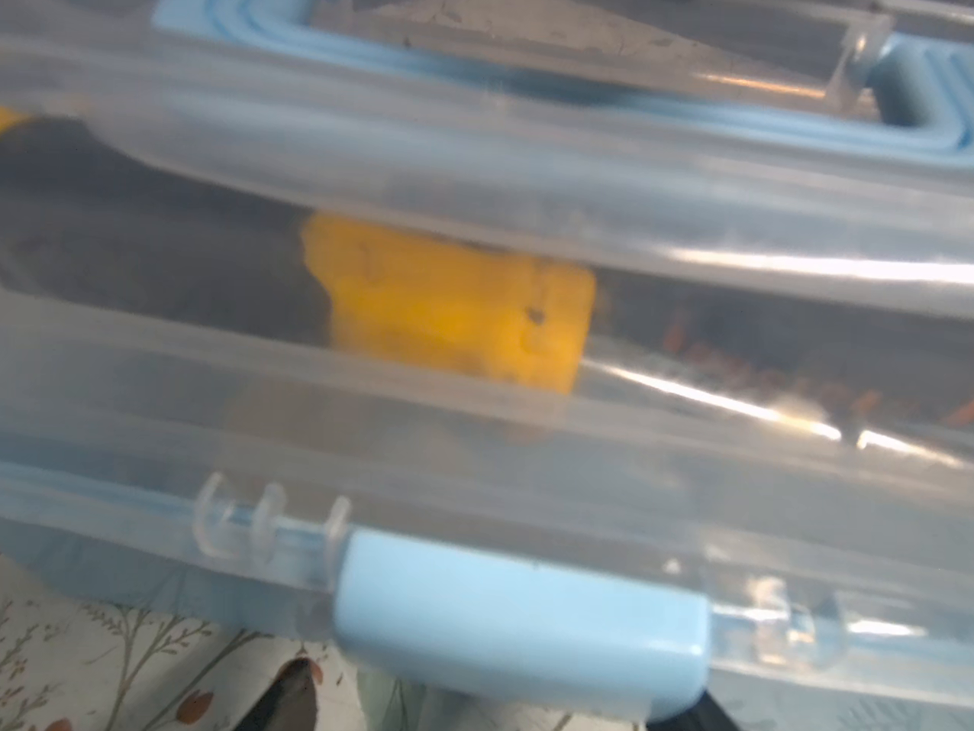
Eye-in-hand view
| the light-blue latch located at column 956, row 116 vertical alignment error from the tool axis, hand camera | 8.8 cm up |
| the light-blue latch located at column 956, row 116 lateral side relative to the gripper | right |
| end effector to the light-blue latch located at column 956, row 116 axial | 2.1 cm |
